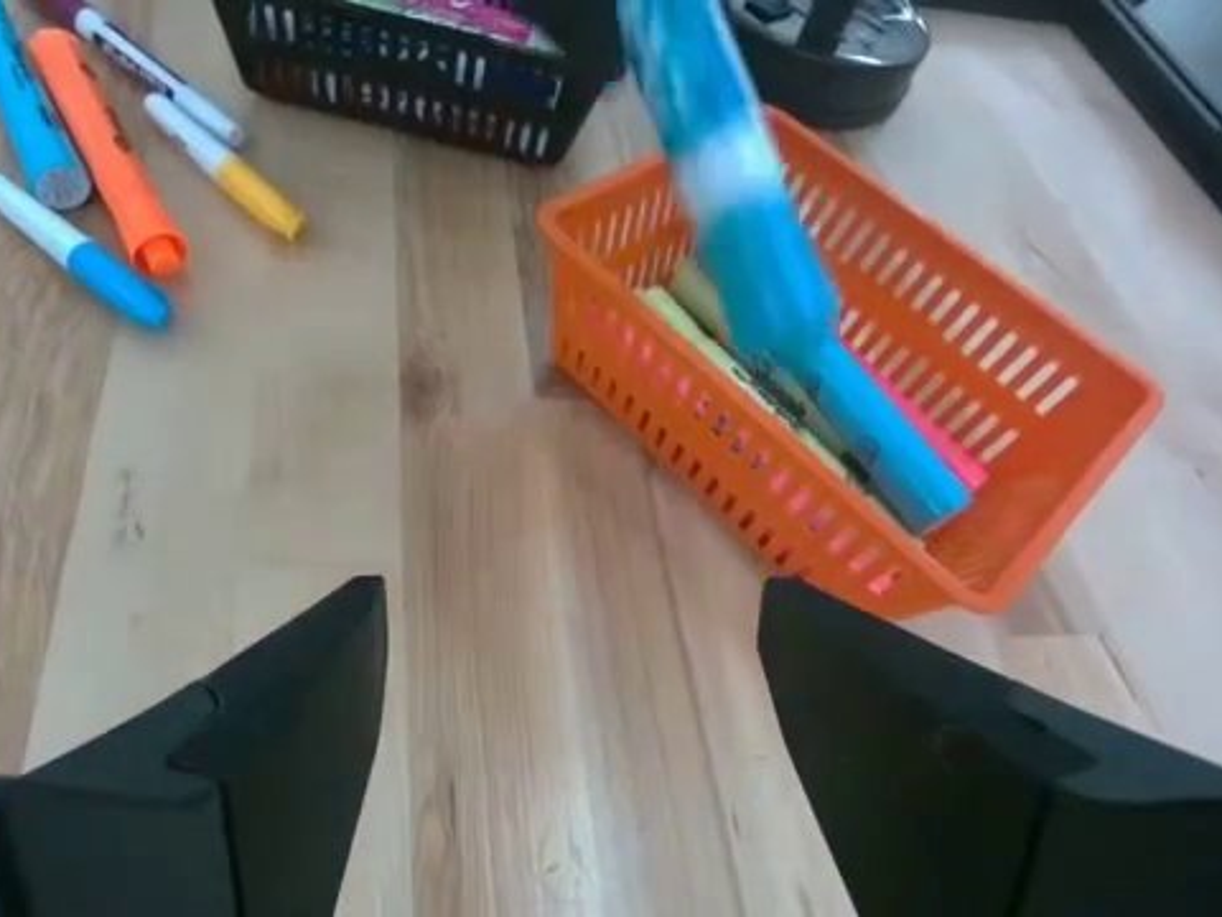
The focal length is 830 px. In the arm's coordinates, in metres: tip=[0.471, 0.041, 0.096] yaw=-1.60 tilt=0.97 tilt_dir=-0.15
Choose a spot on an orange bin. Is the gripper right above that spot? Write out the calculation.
Orange bin: at (1029, 393)
Going straight down, the gripper lands at: (463, 788)
Gap right in the image ≈ 0.168 m
Gap up in the image ≈ 0.114 m
Image right, in the arm's axes = (cos(yaw), sin(yaw)) = (cos(-1.60), sin(-1.60)) = (-0.029, -1.000)
Image up, in the arm's axes = (-sin(yaw), cos(yaw)) = (1.000, -0.029)
Move = gap right × image right + gap up × image up = 0.168 × (-0.029, -1.000) + 0.114 × (1.000, -0.029) = (0.109, -0.171) m
Target = tip + move = (0.471, 0.041) + (0.109, -0.171) = (0.580, -0.130) m
Length of the move = √(0.109² + (-0.171)²) = 0.203 m
Lined up (within 0.02 m)? 0.203 ≥ 0.02, so no
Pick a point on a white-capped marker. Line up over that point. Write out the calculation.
White-capped marker: at (128, 294)
Going straight down, the gripper lands at: (463, 788)
Gap right in the image ≈ -0.107 m
Gap up in the image ≈ 0.134 m
Image right, in the arm's axes = (cos(yaw), sin(yaw)) = (cos(-1.60), sin(-1.60)) = (-0.029, -1.000)
Image up, in the arm's axes = (-sin(yaw), cos(yaw)) = (1.000, -0.029)
Move = gap right × image right + gap up × image up = -0.107 × (-0.029, -1.000) + 0.134 × (1.000, -0.029) = (0.137, 0.103) m
Target = tip + move = (0.471, 0.041) + (0.137, 0.103) = (0.608, 0.144) m
Length of the move = √(0.137² + 0.103²) = 0.171 m
Lined up before the move (within 0.02 m)? 0.171 ≥ 0.02, so no
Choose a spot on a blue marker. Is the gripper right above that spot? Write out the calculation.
Blue marker: at (49, 161)
Going straight down, the gripper lands at: (463, 788)
Gap right in the image ≈ -0.143 m
Gap up in the image ≈ 0.184 m
Image right, in the arm's axes = (cos(yaw), sin(yaw)) = (cos(-1.60), sin(-1.60)) = (-0.029, -1.000)
Image up, in the arm's axes = (-sin(yaw), cos(yaw)) = (1.000, -0.029)
Move = gap right × image right + gap up × image up = -0.143 × (-0.029, -1.000) + 0.184 × (1.000, -0.029) = (0.188, 0.138) m
Target = tip + move = (0.471, 0.041) + (0.188, 0.138) = (0.659, 0.179) m
Length of the move = √(0.188² + 0.138²) = 0.233 m
Lined up (within 0.02 m)? 0.233 ≥ 0.02, so no
